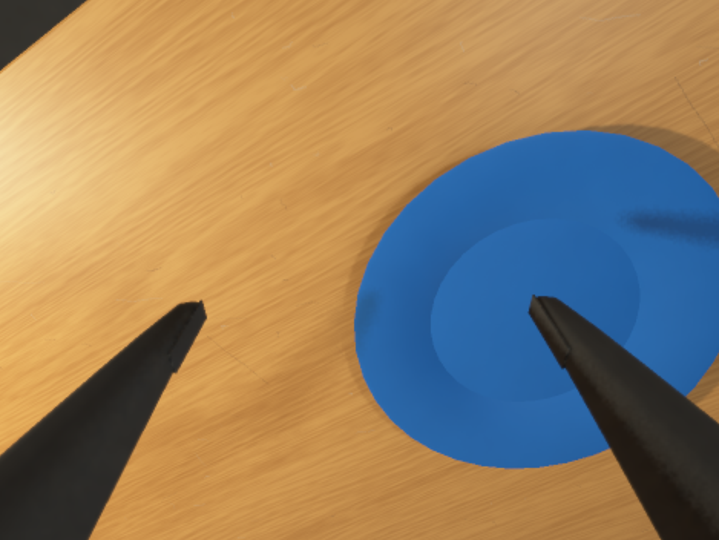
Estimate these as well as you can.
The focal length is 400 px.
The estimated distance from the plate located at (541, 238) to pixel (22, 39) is 0.798 m.
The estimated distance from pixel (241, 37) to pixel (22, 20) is 0.615 m.
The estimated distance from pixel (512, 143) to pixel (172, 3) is 0.179 m.
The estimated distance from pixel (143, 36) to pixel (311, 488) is 0.314 m.
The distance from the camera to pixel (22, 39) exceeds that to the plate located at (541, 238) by 0.373 m.
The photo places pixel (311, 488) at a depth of 0.309 m.
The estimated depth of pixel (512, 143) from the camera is 0.198 m.
